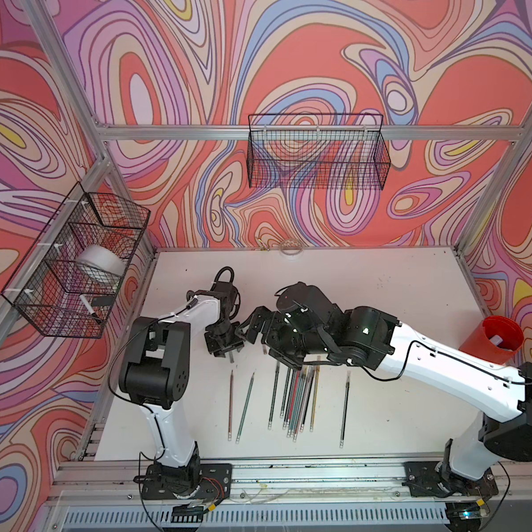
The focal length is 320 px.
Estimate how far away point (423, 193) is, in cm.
110.0
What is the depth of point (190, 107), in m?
0.881
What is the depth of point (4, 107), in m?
0.630
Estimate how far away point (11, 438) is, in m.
0.645
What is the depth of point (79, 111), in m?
0.837
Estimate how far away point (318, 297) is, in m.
0.473
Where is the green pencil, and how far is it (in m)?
(239, 430), 0.822 m
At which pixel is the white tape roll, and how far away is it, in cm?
(102, 257), 75.2 cm
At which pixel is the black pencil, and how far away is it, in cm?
(343, 430), 82.2 cm
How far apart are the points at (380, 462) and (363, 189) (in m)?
0.805
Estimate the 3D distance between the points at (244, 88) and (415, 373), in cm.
80.4
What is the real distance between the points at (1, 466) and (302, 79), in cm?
107.1
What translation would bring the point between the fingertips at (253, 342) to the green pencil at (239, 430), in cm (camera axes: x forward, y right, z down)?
16.9, -5.7, 25.6
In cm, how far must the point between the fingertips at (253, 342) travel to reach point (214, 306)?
12.2
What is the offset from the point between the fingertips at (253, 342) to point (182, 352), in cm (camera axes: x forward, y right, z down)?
-13.1, -9.9, -0.9
